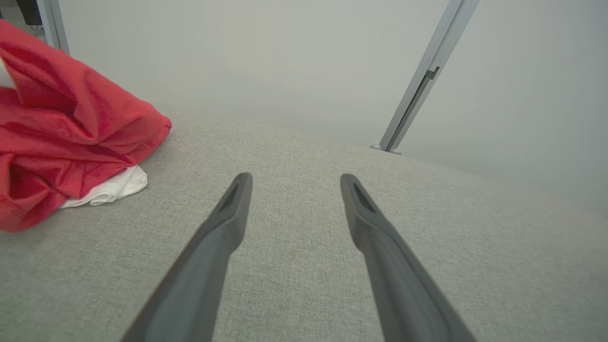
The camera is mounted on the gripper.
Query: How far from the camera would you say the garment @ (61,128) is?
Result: Approximately 168 millimeters
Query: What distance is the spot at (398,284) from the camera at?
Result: Approximately 59 millimeters
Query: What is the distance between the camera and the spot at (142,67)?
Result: Approximately 645 millimeters
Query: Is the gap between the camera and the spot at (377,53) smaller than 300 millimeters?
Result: No
